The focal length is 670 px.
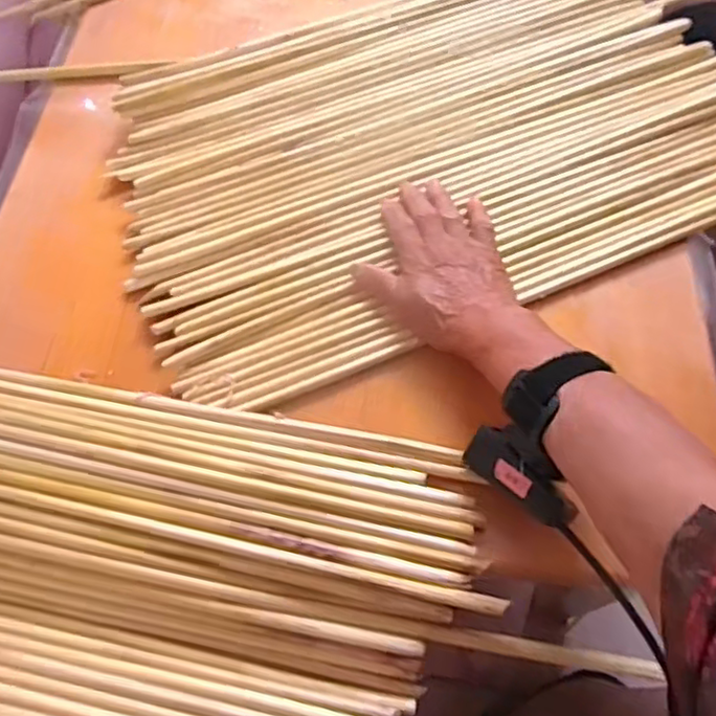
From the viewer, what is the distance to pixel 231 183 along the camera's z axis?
1.835 ft

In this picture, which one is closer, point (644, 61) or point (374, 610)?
point (374, 610)

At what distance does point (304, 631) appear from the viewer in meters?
0.43

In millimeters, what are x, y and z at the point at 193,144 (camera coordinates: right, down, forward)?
(-146, -190, 573)

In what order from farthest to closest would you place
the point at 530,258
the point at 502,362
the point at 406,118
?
the point at 406,118 > the point at 530,258 > the point at 502,362

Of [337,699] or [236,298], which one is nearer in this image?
[337,699]

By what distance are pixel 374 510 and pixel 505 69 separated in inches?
15.94

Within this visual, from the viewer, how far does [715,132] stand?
55.4 cm

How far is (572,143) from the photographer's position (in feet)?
1.82

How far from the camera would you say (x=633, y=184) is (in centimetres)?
54.1

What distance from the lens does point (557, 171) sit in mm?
548

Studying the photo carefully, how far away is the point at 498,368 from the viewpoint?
0.42 metres

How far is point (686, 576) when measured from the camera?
0.29 m

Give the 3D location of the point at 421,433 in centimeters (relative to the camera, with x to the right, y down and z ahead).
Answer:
(4.2, 4.9, 46.4)

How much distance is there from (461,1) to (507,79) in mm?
111

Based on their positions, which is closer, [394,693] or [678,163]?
[394,693]

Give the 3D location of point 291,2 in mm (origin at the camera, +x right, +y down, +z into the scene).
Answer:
(-70, -378, 674)

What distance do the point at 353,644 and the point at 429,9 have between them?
1.817ft

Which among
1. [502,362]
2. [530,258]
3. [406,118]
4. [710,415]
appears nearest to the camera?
[502,362]

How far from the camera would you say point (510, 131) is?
56.1cm

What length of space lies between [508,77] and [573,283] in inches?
8.26

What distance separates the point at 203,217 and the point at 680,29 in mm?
463

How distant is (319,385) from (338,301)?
0.227ft
